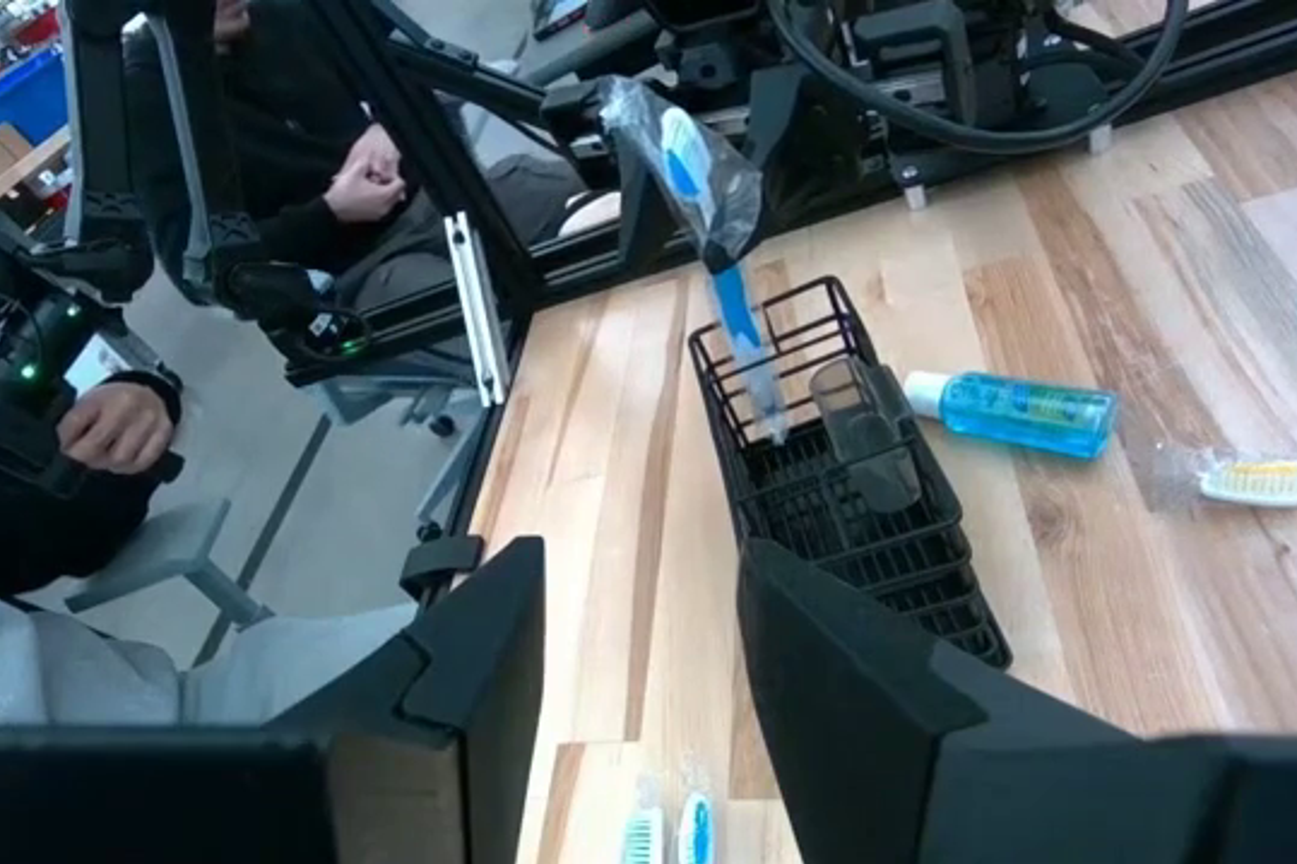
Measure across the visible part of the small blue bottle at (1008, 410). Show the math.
True size ≈ 2.9 cm
Edge pixels: (1004, 441), (1013, 382)
Apparent size = √((1013 − 1004)² + (441 − 382)²) = 60 px
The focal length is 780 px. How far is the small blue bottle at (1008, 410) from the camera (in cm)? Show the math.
Distance = focal length × true size ÷ apparent size = 780 × 2.9 ÷ 60 = 37.7 cm
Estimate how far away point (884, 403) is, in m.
0.30
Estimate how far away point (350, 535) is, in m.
2.04
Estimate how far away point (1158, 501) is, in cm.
32.1
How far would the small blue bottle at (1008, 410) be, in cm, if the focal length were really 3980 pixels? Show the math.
Distance = focal length × true size ÷ apparent size = 3980 × 2.9 ÷ 60 = 192.4 cm
